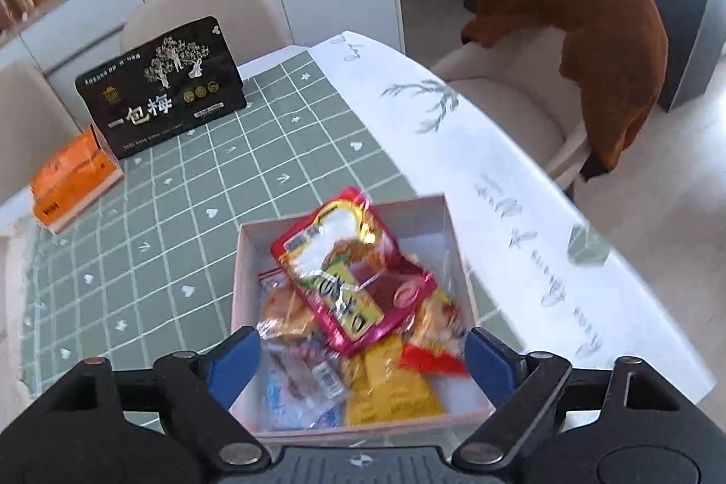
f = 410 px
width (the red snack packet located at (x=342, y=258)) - 9.5 cm
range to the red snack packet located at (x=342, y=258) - 35.0 cm
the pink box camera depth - 39.7 cm
